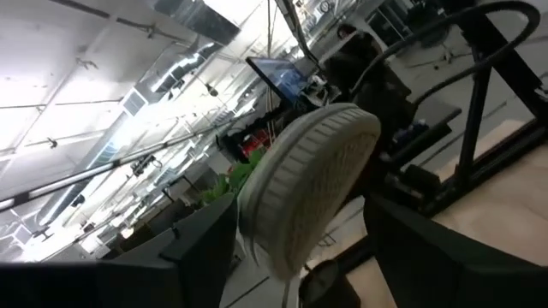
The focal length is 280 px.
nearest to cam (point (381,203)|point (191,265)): Point (191,265).
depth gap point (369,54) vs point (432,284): 30.0 cm.
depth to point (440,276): 6.4 cm.
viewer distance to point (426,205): 64.1 cm.
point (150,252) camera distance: 6.0 cm.
